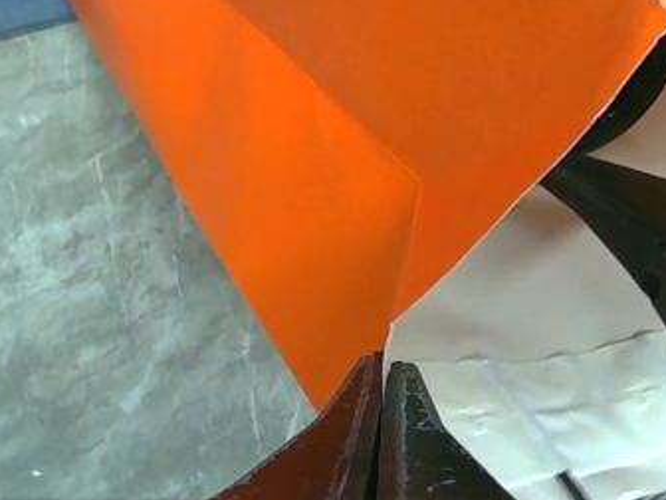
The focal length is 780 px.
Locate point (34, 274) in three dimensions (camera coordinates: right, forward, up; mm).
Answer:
(-111, 304, -10)

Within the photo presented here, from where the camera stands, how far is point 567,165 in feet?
0.75

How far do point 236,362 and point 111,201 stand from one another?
8.3cm

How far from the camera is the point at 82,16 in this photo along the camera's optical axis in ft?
0.97

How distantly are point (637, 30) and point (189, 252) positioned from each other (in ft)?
0.82

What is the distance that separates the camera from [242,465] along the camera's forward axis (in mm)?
335

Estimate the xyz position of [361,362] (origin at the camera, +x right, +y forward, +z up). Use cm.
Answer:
(0.5, 13.9, -2.0)

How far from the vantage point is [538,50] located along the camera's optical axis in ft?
0.38

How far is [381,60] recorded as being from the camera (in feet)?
0.48

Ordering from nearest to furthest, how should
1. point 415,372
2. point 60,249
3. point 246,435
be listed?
point 415,372 < point 60,249 < point 246,435

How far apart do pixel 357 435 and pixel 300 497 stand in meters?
0.02

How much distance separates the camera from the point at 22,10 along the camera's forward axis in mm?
306

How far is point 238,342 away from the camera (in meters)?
0.34

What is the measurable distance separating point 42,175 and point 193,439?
11.9 cm

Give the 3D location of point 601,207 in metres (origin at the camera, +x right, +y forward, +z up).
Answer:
(0.074, 0.209, 0.012)

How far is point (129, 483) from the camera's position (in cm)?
31.3

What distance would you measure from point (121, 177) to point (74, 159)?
0.061 feet

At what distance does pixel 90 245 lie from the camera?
31.4 cm

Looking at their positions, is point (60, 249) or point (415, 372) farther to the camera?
point (60, 249)

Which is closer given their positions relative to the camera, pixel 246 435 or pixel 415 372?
pixel 415 372

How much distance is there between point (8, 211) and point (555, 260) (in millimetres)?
200

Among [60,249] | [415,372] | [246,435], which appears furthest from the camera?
[246,435]
